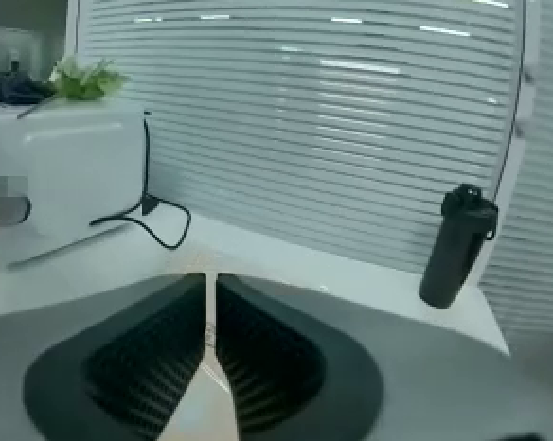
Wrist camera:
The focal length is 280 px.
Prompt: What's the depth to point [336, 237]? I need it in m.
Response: 0.636

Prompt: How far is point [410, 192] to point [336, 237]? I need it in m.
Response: 0.177

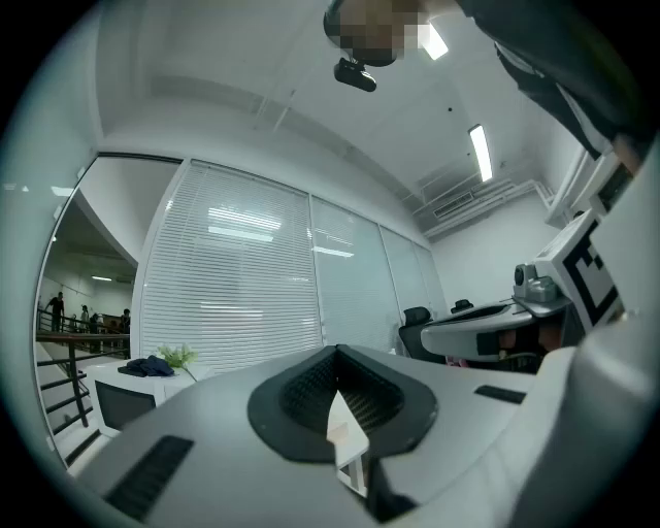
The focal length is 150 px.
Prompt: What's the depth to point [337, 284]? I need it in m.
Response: 1.283

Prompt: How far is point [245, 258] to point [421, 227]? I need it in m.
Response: 3.774

